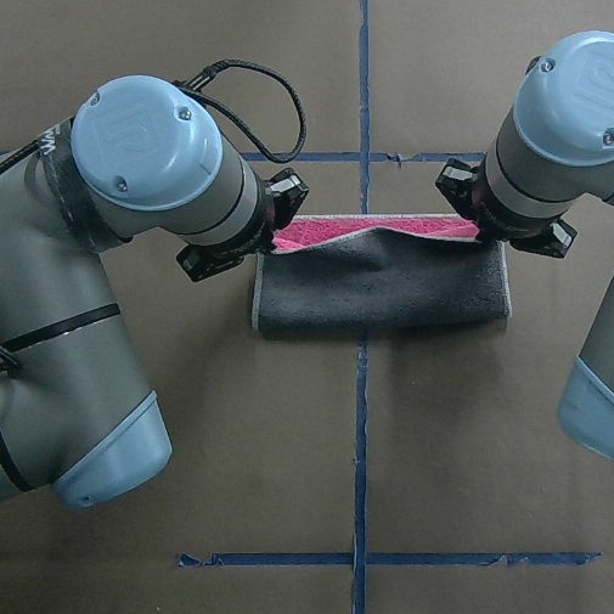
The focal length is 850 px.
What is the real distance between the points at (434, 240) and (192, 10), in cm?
39.5
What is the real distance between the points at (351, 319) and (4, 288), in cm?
37.4
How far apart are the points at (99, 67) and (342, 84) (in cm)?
26.8
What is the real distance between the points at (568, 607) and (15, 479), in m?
0.48
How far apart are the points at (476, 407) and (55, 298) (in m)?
0.43
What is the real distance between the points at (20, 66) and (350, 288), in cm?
45.0
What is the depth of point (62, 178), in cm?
50.1
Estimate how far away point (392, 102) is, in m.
0.92
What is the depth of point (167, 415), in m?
0.80
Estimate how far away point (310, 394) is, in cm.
80.8
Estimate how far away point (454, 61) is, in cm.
93.9
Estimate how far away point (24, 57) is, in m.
0.94
